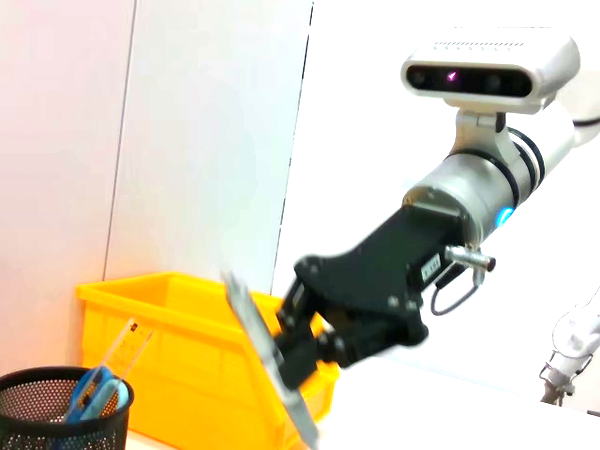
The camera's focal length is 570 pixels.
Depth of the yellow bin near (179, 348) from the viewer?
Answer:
479 mm
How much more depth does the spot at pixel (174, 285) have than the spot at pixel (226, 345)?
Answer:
172 mm
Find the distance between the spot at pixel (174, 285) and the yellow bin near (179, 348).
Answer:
158 mm
